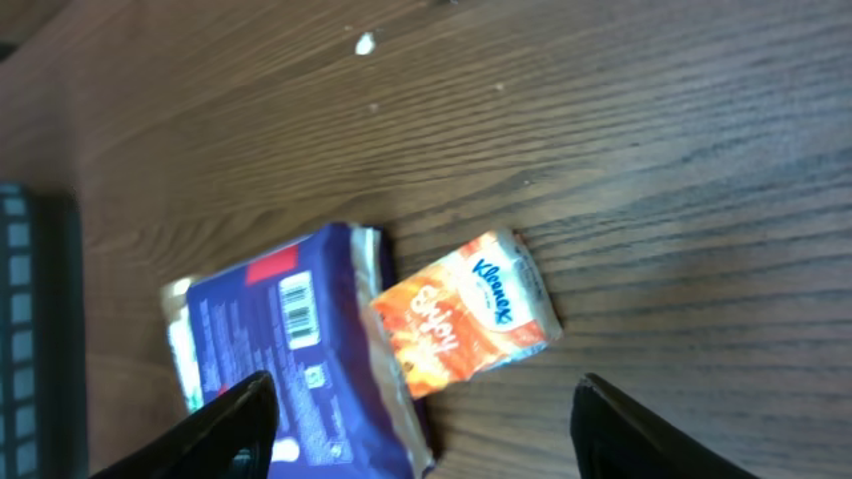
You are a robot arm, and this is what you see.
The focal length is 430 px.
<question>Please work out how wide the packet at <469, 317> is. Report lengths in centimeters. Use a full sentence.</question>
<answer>The packet at <469, 317> is roughly 5.1 cm across.</answer>
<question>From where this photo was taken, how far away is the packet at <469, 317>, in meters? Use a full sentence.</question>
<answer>From the viewpoint of this photo, the packet at <469, 317> is 0.187 m away.</answer>
